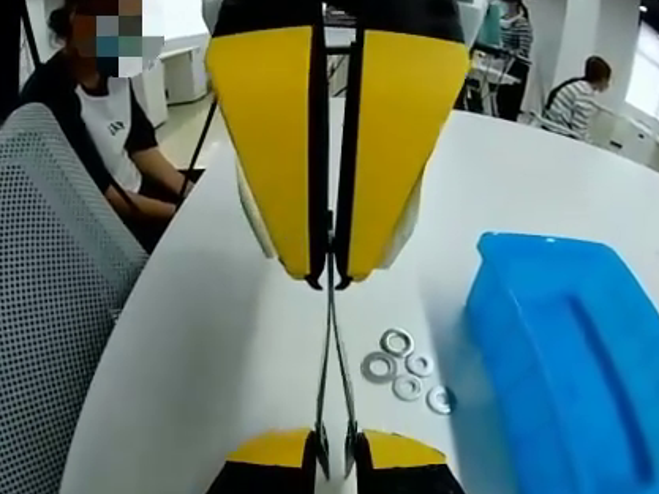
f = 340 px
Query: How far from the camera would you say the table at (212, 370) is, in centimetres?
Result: Roughly 16.2cm.
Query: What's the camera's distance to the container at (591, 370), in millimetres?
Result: Roughly 157mm.
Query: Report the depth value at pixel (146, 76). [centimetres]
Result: Roughly 252.6cm.
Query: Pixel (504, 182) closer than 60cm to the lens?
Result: Yes.
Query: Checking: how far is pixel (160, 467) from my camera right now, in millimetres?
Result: Roughly 116mm.
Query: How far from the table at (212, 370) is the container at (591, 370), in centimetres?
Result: Roughly 23.5cm.
